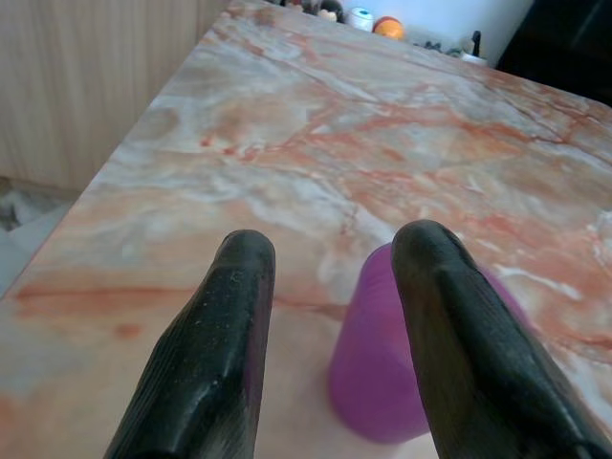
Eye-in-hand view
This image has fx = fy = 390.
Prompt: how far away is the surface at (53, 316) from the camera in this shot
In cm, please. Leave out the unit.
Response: 19.5

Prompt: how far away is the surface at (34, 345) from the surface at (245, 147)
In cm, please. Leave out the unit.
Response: 22.2

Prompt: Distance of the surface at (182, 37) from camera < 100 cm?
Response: Yes.

